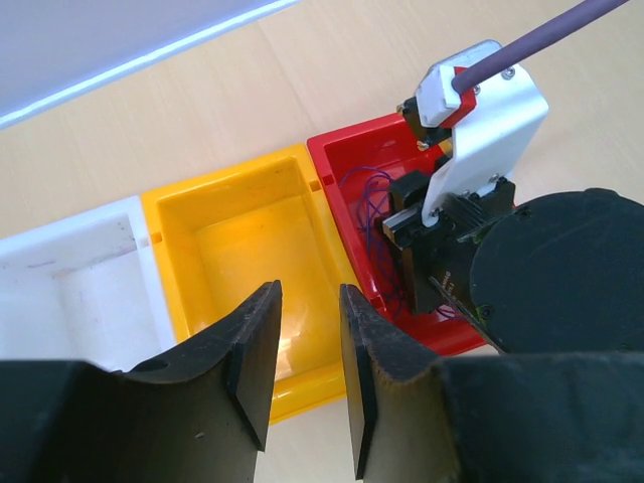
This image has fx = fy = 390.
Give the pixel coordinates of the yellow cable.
not visible
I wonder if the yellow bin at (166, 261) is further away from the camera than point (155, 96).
no
